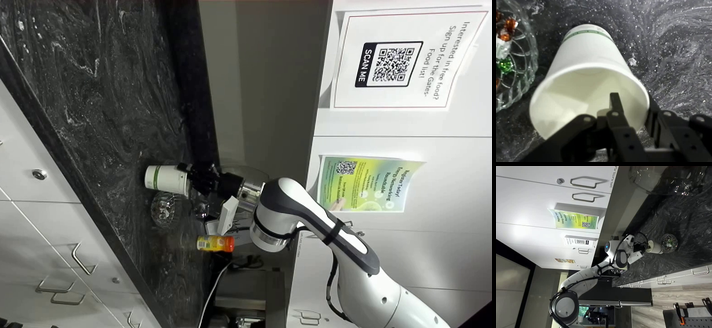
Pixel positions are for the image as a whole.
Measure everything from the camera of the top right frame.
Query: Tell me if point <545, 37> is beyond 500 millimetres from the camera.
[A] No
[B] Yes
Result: A
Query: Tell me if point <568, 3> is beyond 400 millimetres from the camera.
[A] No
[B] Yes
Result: A
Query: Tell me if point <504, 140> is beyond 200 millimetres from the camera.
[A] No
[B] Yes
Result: B
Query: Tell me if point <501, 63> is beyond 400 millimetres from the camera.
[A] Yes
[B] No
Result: B
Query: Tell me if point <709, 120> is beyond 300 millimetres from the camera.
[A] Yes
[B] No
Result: B
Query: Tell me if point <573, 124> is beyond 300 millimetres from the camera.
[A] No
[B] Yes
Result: A
